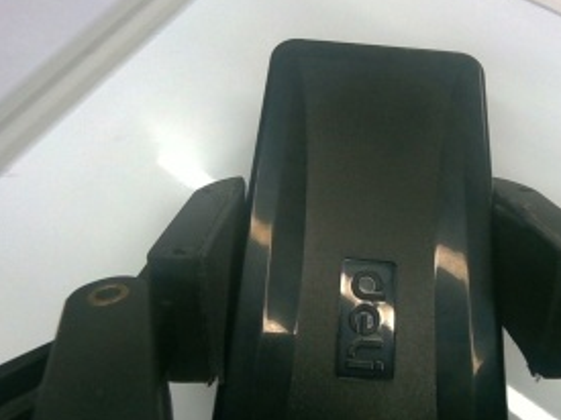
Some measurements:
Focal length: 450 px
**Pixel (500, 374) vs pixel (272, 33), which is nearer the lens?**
pixel (500, 374)

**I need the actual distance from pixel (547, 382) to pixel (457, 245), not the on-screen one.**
5.0cm

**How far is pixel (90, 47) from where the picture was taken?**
15.8cm

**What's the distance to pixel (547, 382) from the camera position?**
9.8cm

